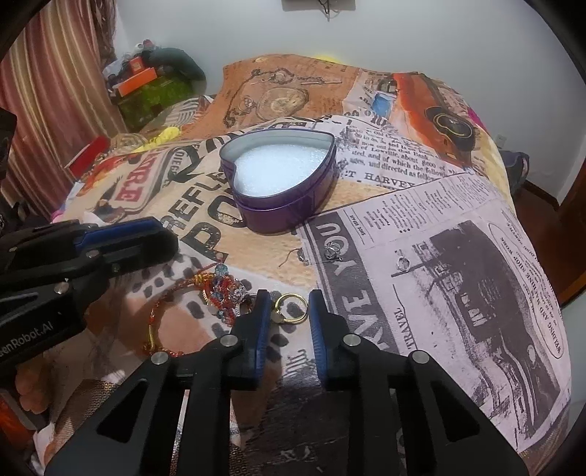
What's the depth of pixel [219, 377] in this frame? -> Its depth is about 5.9 cm.
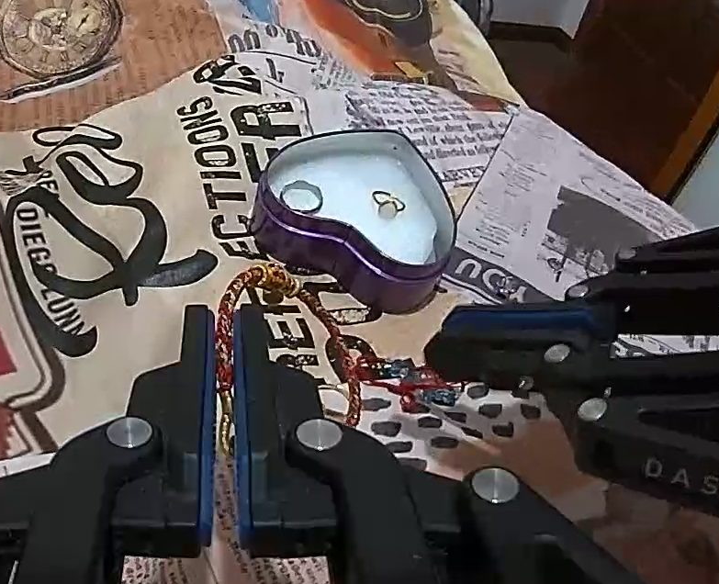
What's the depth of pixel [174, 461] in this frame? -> Its depth is about 7.8 cm.
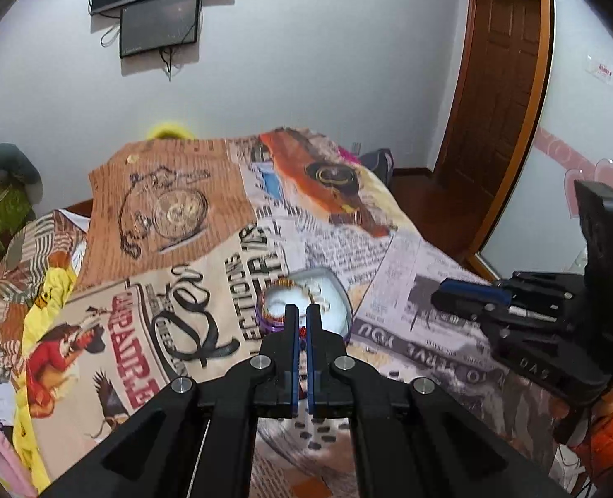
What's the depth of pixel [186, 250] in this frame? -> Its depth is about 45.0 cm.
